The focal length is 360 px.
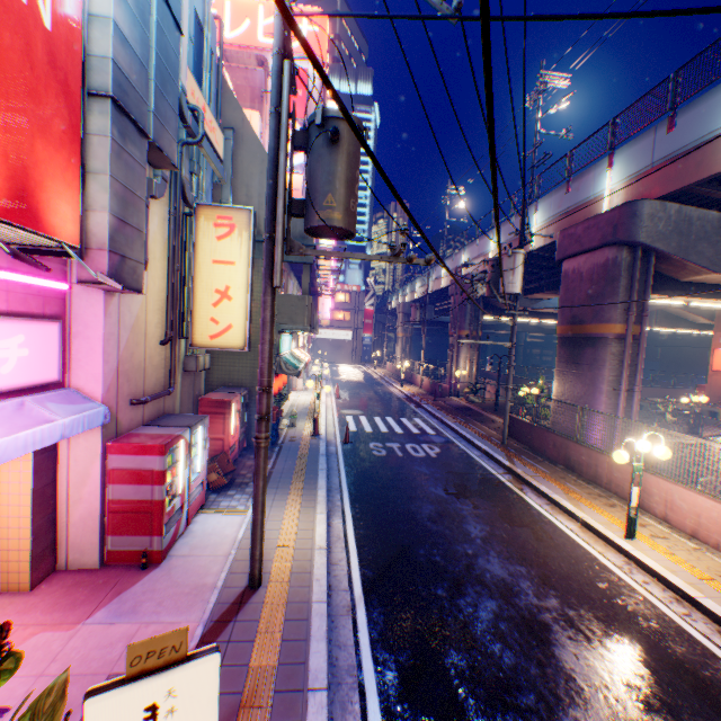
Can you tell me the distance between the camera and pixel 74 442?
18.9ft

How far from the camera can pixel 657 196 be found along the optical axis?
475 inches

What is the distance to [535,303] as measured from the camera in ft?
87.2

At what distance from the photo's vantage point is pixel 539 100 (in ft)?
67.6

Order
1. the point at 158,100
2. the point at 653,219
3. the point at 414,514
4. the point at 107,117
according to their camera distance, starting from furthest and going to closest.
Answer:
1. the point at 653,219
2. the point at 414,514
3. the point at 158,100
4. the point at 107,117

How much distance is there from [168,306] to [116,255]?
103 inches

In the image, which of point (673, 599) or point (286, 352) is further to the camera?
point (286, 352)

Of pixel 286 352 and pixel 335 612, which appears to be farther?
pixel 286 352

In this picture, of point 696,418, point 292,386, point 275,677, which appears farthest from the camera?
point 292,386

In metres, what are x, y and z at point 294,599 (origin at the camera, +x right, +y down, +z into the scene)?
(-1.00, 3.64, 5.48)

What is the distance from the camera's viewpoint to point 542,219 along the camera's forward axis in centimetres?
1850

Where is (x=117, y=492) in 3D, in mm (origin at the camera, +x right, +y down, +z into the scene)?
(-4012, 2187, 5957)

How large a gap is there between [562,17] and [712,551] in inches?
395

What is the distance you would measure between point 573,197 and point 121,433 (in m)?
19.0

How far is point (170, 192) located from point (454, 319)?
77.8 feet

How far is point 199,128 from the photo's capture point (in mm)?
7715

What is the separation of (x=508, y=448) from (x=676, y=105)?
12.6 metres

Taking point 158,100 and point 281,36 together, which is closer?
point 281,36

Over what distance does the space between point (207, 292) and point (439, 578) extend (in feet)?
25.5

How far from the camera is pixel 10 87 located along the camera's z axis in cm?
357

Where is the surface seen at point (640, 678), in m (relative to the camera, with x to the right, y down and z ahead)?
(3.68, 4.19, 4.74)

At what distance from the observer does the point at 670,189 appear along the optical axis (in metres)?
11.6

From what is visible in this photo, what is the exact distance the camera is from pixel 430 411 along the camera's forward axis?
21.3 meters
